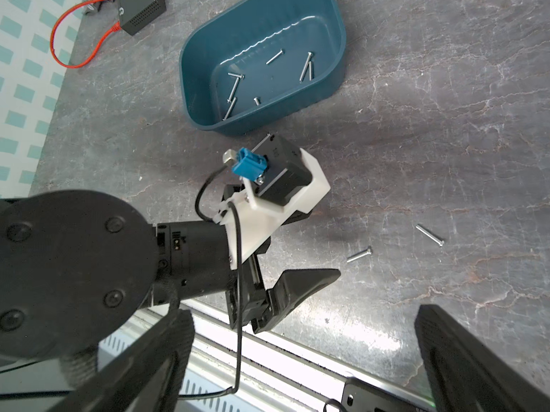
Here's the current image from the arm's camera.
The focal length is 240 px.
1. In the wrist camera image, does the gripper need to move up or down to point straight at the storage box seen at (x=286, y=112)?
Up.
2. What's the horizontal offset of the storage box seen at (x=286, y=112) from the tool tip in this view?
1.2 in to the left.
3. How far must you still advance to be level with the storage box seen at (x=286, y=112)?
~11.8 in.
